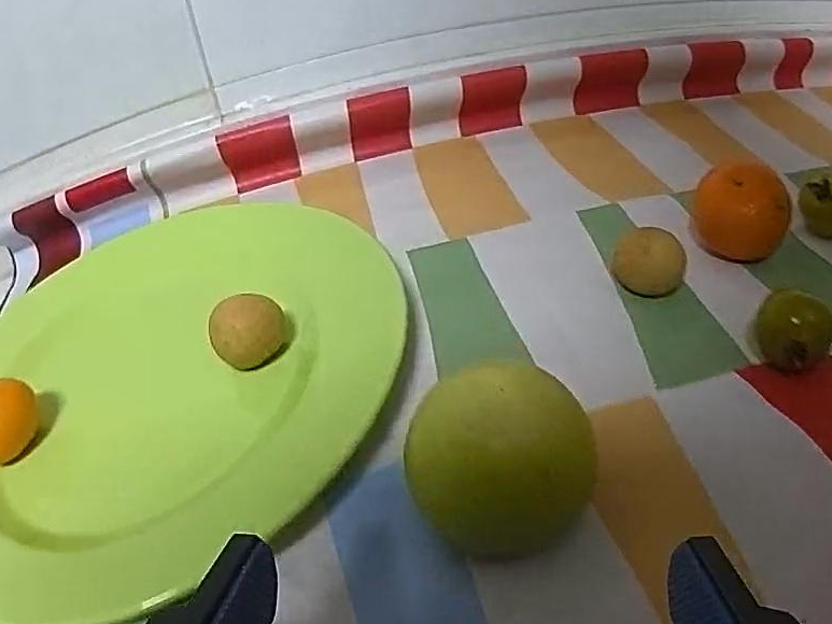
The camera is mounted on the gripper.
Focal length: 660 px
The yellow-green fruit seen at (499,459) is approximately 5 centimetres in width.
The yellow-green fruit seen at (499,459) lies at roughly 15 centimetres from the camera.
